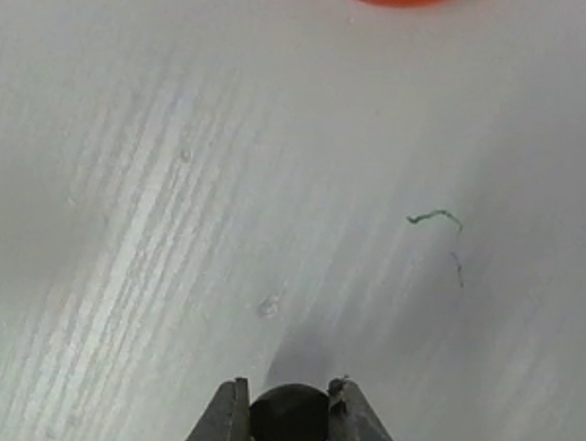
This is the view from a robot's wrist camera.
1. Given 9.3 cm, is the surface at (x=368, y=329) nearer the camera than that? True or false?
false
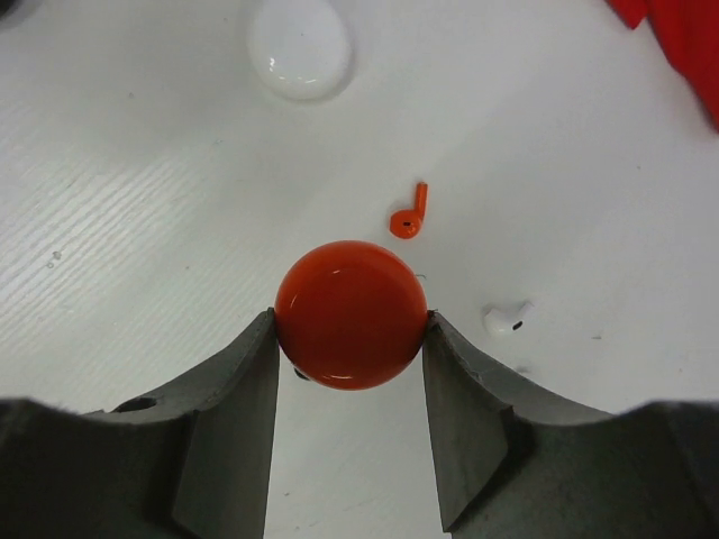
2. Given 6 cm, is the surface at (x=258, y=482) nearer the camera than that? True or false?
false
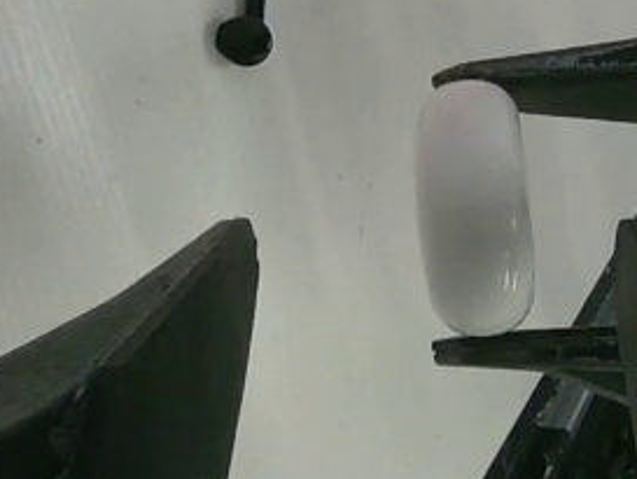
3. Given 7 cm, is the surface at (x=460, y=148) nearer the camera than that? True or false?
false
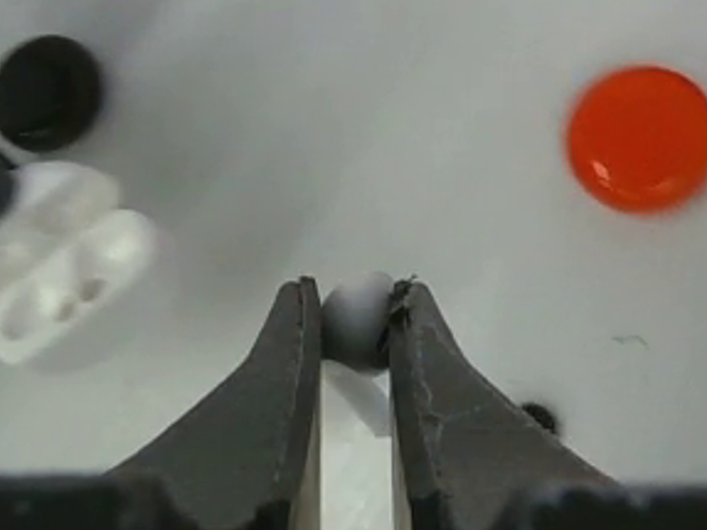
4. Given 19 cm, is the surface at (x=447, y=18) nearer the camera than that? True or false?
false
